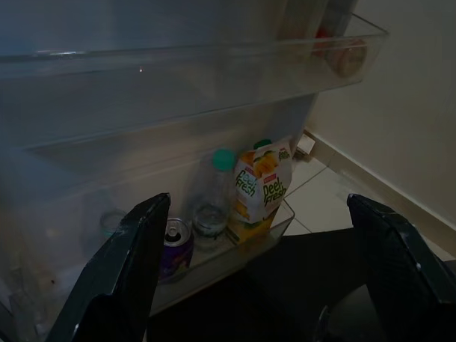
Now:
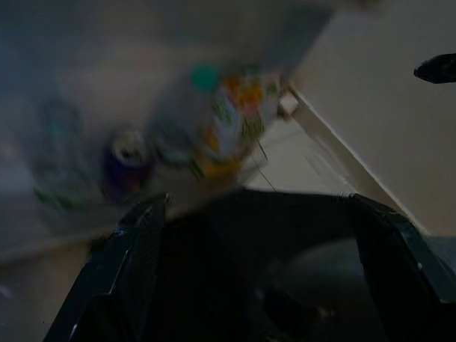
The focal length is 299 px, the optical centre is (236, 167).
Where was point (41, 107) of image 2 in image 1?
[98, 216]
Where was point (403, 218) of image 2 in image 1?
on the gripper
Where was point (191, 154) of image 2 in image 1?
[225, 223]
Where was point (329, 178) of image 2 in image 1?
hidden
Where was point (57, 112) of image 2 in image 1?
[111, 217]
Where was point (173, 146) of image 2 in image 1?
[207, 221]
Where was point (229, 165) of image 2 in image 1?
[260, 226]
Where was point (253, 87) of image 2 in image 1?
[267, 157]
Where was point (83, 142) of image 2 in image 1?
hidden
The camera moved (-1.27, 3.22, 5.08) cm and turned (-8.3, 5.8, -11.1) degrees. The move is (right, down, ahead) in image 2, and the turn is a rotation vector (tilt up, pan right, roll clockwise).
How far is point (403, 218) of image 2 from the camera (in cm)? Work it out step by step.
In image 1: it moves with the camera, so can't triangulate
Estimated depth ≈ 8.5 cm
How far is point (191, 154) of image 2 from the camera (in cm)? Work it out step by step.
In image 1: (225, 223)
Lens distortion: small
With the camera's turn undone = (225, 223) rotated by (8.3, -5.8, 11.1) degrees = (189, 174)
Disparity in y = 174 − 154 = 20 px
Pixels from centre = 174 − 167 = 7 px
Depth = (focal length × move down − pixels from centre × move ahead) / disparity = (299 × 3.22 − 7 × 5.08) / 20 = (962.78 − 35.56) / 20 = 927.22 / 20 = 46.4 cm
